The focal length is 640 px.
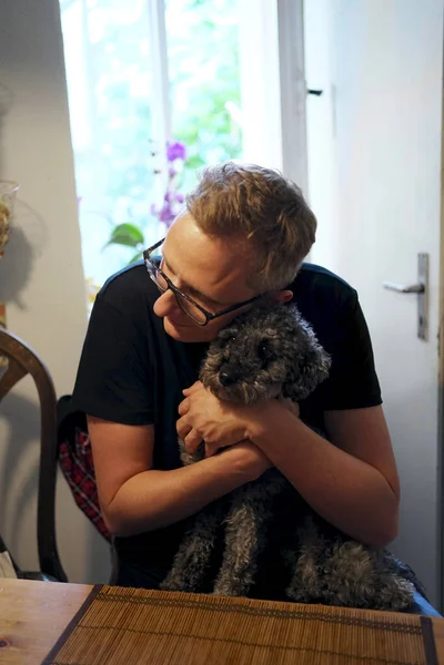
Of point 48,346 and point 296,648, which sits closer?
point 296,648

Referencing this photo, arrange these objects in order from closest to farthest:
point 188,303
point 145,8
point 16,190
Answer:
point 188,303
point 16,190
point 145,8

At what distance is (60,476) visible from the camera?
1.80m

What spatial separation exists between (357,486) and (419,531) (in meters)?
0.79

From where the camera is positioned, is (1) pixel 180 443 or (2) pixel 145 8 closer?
(1) pixel 180 443

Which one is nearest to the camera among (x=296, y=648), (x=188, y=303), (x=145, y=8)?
(x=296, y=648)

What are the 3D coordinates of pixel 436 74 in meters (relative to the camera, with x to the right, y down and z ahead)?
(0.48, -0.58, 1.45)

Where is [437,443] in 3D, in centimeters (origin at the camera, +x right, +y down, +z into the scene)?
(54, 28, 160)

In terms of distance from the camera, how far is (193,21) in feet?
7.23

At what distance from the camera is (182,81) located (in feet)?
7.33

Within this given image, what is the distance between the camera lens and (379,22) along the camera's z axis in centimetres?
172

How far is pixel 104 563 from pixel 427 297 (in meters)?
1.18

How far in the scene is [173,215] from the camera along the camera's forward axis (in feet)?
7.13

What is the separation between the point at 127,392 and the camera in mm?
1098

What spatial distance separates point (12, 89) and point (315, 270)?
0.95 m

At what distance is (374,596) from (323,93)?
5.41 feet

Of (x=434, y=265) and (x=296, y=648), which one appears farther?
(x=434, y=265)

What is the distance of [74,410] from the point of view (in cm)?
123

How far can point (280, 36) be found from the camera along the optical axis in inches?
83.0

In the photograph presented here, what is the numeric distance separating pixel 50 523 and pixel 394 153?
1.26m

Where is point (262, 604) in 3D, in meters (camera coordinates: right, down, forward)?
(0.05, 0.34, 0.79)

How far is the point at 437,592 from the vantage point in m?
1.67

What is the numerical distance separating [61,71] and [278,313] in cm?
101
